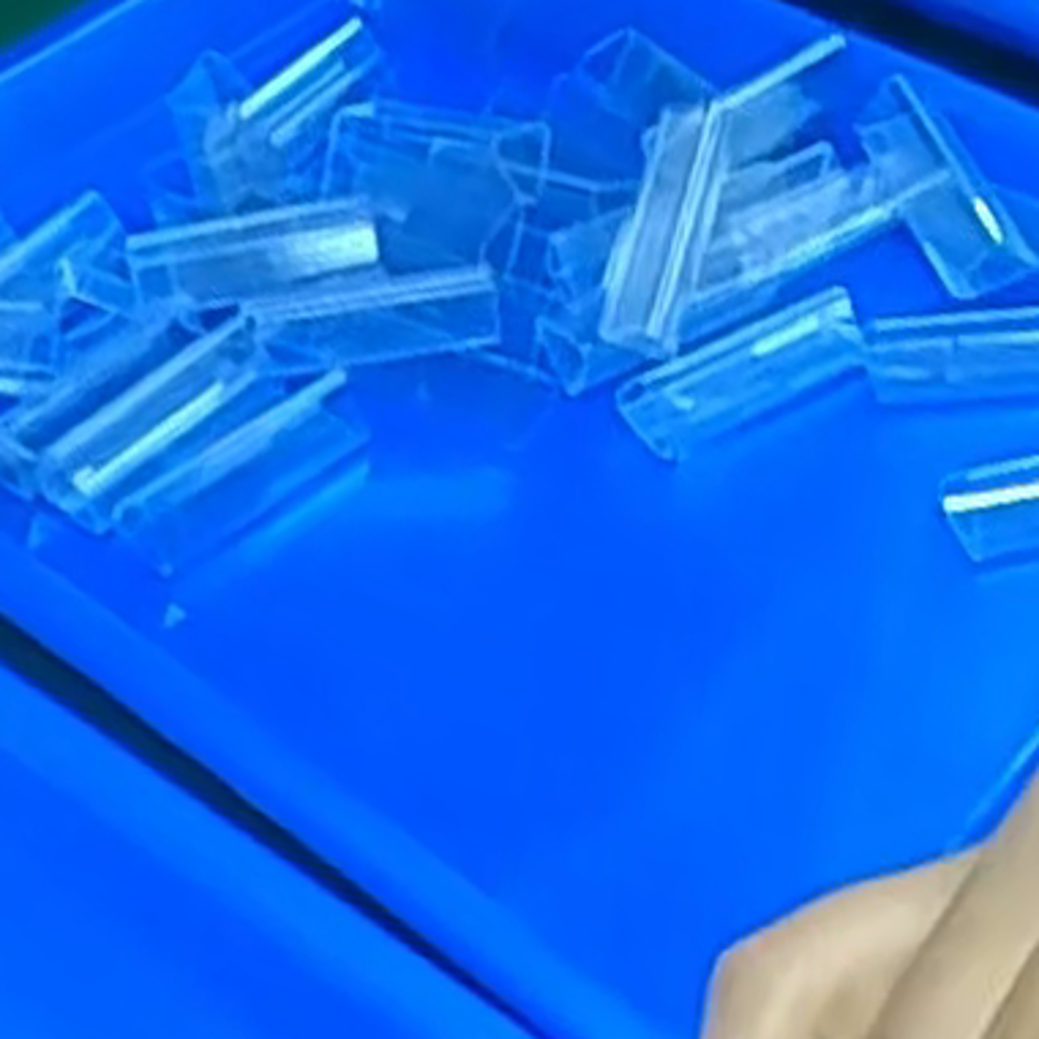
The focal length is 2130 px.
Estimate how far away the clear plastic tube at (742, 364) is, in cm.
47.0
